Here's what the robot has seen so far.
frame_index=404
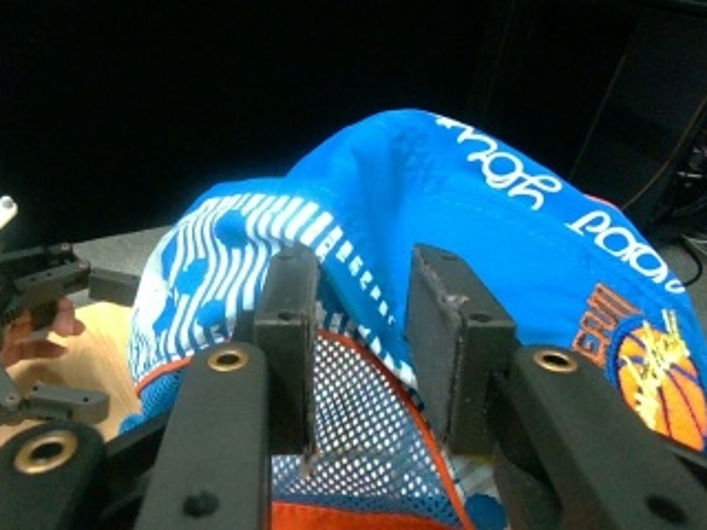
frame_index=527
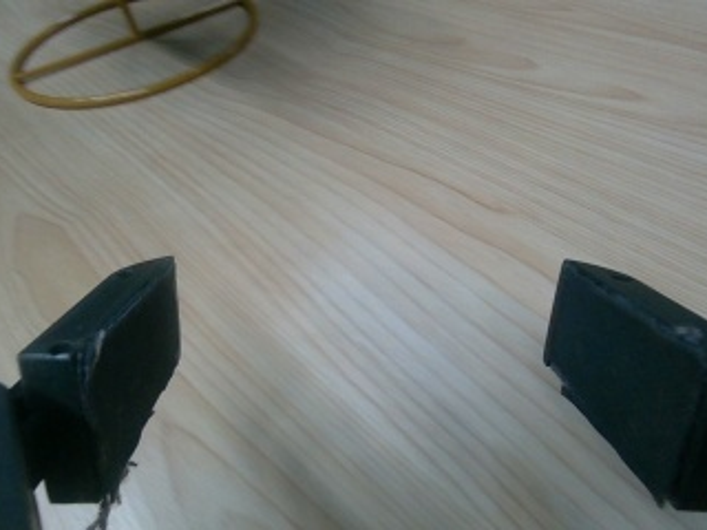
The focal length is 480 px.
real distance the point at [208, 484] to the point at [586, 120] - 19.6 centimeters
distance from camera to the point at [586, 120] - 20.6 centimeters
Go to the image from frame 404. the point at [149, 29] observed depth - 98.1 centimeters
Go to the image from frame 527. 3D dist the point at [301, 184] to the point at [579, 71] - 14.3 centimeters
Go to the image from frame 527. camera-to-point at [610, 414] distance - 8.4 centimeters
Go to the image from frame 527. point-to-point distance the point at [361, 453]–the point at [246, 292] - 6.5 centimeters
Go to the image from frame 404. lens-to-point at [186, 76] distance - 107.1 centimeters
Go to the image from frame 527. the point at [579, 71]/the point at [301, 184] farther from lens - The point at [579, 71]
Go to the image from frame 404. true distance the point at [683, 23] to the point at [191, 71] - 100.7 centimeters
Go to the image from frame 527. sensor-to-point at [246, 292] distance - 15.7 centimeters
